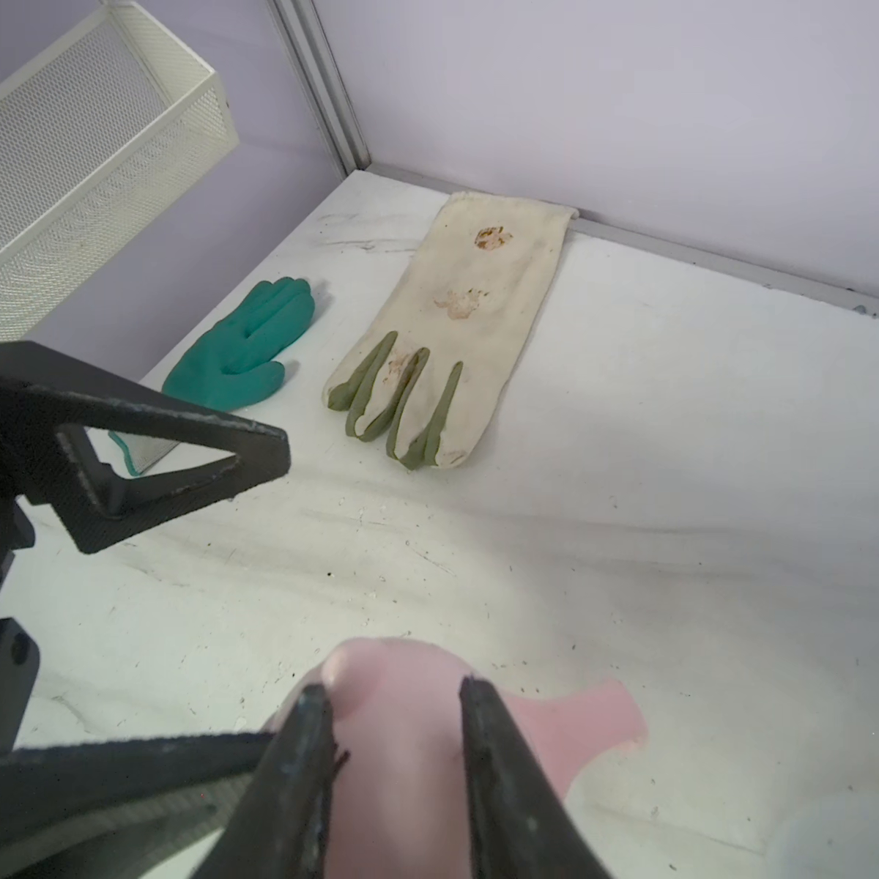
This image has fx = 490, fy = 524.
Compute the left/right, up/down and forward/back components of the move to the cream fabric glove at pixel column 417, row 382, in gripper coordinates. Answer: 1.6 cm right; 4.9 cm down; 28.6 cm forward
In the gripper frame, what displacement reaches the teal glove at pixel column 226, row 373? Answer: 15.4 cm left; 7.1 cm down; 36.1 cm forward
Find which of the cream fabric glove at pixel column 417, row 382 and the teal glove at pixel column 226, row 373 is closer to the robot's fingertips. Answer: the cream fabric glove
